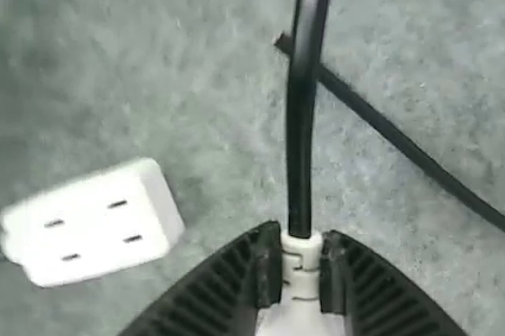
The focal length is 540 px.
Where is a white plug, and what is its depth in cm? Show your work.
Position in the image: (113, 220)
Edge pixels: (74, 181), (104, 273)
Span in pixels = √((104 − 74)² + (273 − 181)²) = 97 px
Physical span ≈ 3.5 cm
Depth = focal length × physical span ÷ span in pixels = 540 × 3.5 ÷ 97 = 19.5 cm
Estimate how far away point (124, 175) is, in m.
0.188
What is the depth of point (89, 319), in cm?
21.4
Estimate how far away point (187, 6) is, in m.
0.201
